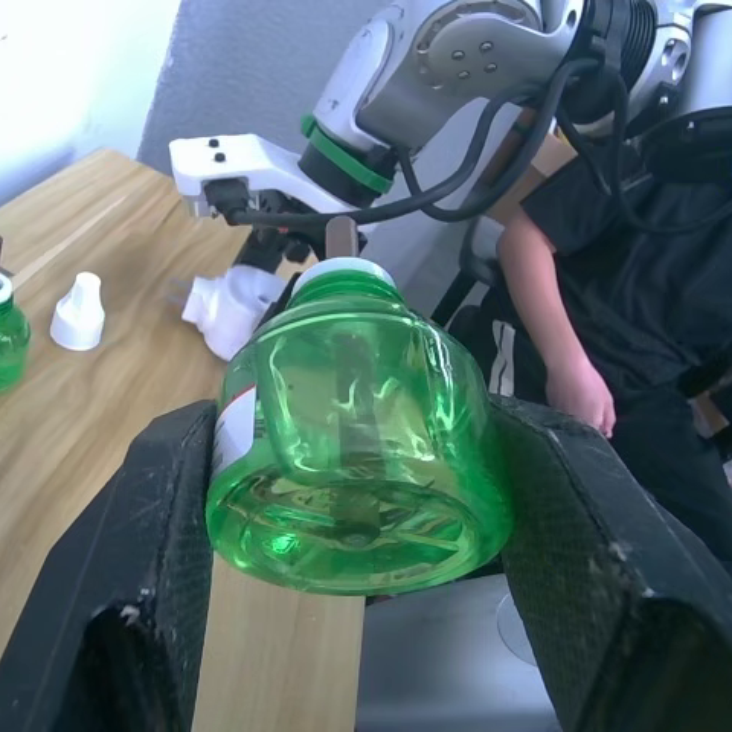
### With the gripper camera fixed, should the small white cap at (78, 319) be shifted right or left to centre it horizontally?
Right.

### Is the small white cap at (78, 319) small enough across to fit between gripper fingers set to 0.044 meters?
Yes.

